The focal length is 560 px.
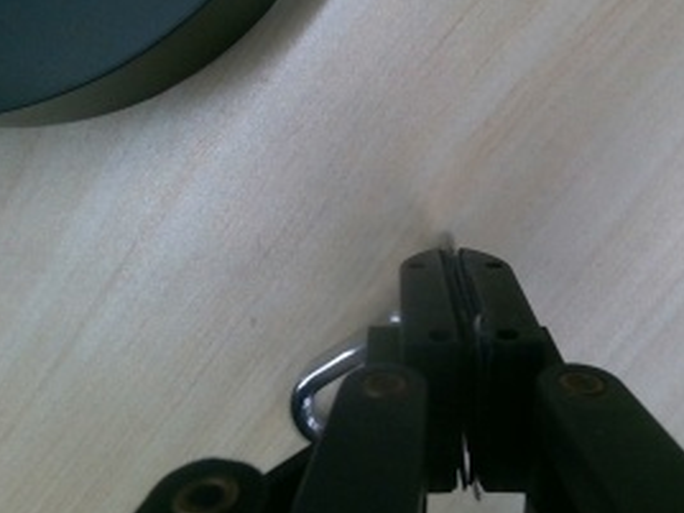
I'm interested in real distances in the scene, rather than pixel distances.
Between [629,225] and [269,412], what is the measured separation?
97 mm

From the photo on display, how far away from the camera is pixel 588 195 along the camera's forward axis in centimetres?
12.5

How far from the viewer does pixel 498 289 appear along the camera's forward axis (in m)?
0.089

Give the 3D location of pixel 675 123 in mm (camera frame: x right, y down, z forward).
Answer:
(77, -31, 121)

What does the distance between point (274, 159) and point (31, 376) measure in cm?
7.5

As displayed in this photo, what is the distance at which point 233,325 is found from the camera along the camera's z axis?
0.430ft

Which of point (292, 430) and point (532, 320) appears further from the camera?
point (292, 430)

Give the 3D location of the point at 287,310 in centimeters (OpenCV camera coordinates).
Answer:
(-1.2, 1.2, 13.0)

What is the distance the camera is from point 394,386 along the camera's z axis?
0.071m

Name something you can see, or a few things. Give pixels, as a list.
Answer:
- metal ring (320, 386)

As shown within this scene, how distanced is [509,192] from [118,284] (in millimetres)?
91

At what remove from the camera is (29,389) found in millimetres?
134

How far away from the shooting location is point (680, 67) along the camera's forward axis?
119 mm

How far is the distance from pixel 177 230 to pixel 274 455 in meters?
0.059

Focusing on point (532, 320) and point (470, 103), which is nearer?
point (532, 320)

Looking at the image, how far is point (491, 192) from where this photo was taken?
125 millimetres

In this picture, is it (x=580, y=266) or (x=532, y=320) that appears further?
(x=580, y=266)

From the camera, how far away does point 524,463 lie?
0.257ft
